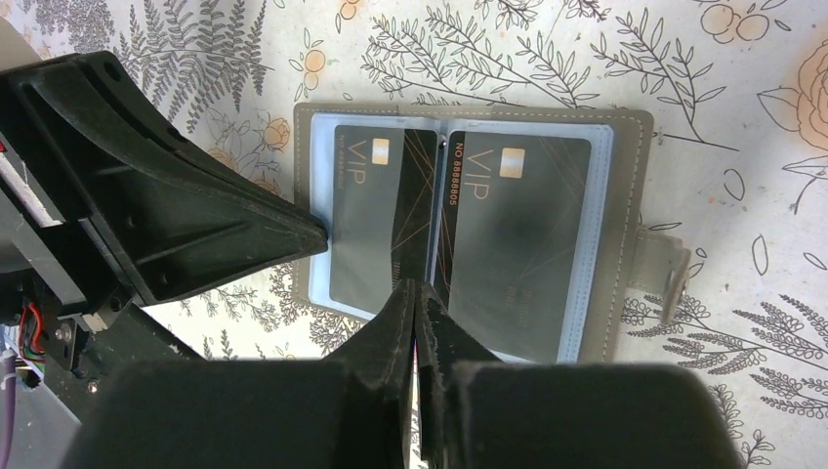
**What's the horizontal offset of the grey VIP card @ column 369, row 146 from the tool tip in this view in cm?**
2.1 to the left

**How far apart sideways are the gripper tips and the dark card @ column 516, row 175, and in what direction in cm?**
3.8 to the right

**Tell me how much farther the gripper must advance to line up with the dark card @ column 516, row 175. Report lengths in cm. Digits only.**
4.0

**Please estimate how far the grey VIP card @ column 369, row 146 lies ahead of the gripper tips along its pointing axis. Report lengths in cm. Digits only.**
6.8

